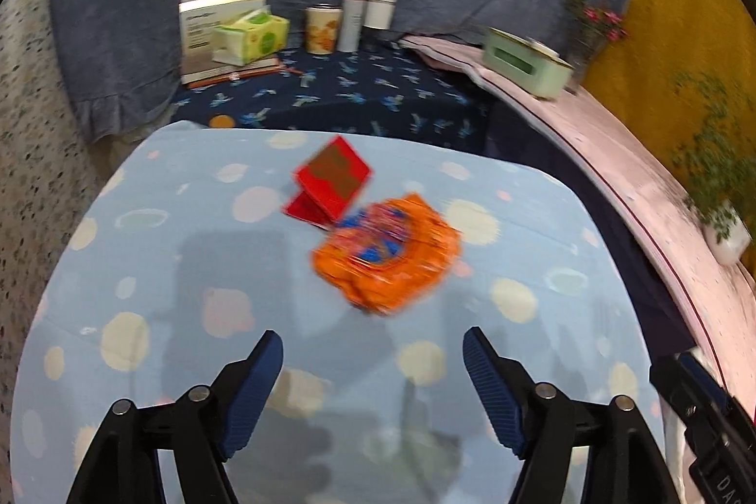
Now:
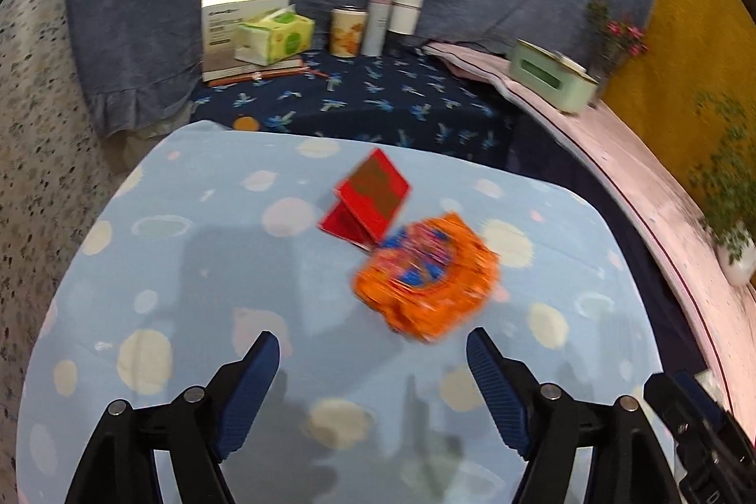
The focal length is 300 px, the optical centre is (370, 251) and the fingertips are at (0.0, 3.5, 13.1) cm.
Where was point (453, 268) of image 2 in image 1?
[410, 244]
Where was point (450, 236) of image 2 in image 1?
[407, 214]
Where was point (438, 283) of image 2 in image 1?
[396, 259]
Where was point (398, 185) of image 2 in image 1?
[359, 170]
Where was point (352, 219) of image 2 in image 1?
[310, 201]
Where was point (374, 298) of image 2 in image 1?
[331, 273]
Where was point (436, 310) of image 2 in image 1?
[391, 284]
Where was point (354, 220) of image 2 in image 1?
[312, 202]
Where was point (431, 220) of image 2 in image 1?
[391, 201]
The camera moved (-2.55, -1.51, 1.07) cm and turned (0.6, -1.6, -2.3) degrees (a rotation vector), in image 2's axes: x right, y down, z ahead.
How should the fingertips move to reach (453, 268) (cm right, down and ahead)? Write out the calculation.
Same point in image 1: (410, 244)
Lens distortion: small
With the camera's turn undone = (410, 244) rotated by (-0.6, 1.6, 2.3) degrees = (419, 249)
Shift in x = 419 - 453 = -34 px
Pixels from centre = 419 - 370 = 49 px
Depth = (focal length * move right - pixels from centre * move ahead) / shift = (300 * (-2.55) - 49 * 1.07) / (-34) = (-765 - 52.43) / (-34) = -817.43 / (-34) = 24.0 cm
Right of the camera: about 6.8 cm
Down from the camera: about 1.4 cm
Offset = (right, down, depth) - fingertips = (6.8, 1.4, 24.0) - (0.0, 3.5, 13.1) = (6.8, -2.1, 10.9) cm
If I closed now, would that point be between the fingertips? no
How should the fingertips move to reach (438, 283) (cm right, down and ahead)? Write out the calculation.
Same point in image 1: (396, 259)
Lens distortion: small
With the camera's turn undone = (396, 259) rotated by (-0.6, 1.6, 2.3) degrees = (404, 263)
Shift in x = 404 - 438 = -34 px
Pixels from centre = 404 - 370 = 34 px
Depth = (focal length * move right - pixels from centre * move ahead) / shift = (300 * (-2.55) - 34 * 1.07) / (-34) = (-765 - 36.38) / (-34) = -801.38 / (-34) = 23.6 cm
Right of the camera = (x - centre x) * depth / focal length = (438 - 370) * 23.6 / 300 = 5.3 cm
Down from the camera = (y - centre y) * depth / focal length = (283 - 251) * 23.6 / 300 = 2.5 cm
Offset = (right, down, depth) - fingertips = (5.3, 2.5, 23.6) - (0.0, 3.5, 13.1) = (5.3, -1.0, 10.5) cm
If I closed now, would that point be between the fingertips? no
